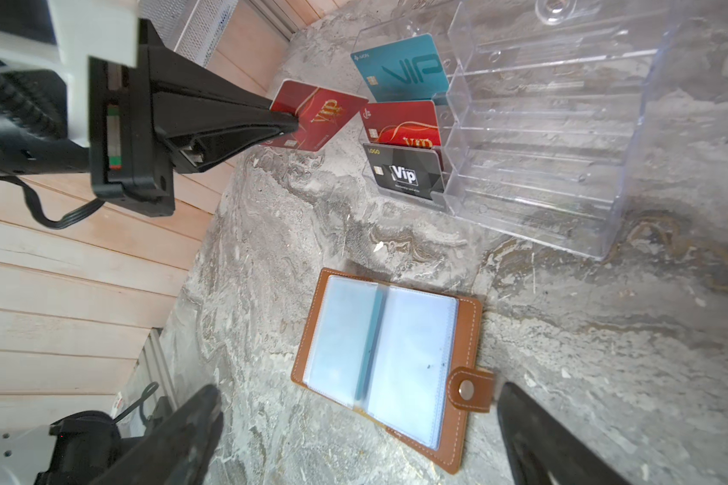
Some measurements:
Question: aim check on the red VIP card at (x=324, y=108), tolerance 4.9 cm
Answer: no

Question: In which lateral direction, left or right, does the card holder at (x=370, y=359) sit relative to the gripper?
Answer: right

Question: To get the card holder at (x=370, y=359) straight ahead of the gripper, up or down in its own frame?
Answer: down

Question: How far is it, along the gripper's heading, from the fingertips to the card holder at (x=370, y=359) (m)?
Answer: 0.108 m

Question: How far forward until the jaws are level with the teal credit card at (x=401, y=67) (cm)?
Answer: 19.5 cm

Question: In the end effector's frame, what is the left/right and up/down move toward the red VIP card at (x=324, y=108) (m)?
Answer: 0.019 m to the left and 0.072 m up

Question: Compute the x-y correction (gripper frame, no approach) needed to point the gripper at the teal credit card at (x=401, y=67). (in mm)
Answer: 37 mm to the right and 96 mm up

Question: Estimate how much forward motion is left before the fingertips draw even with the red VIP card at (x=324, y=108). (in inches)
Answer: 5.5 in

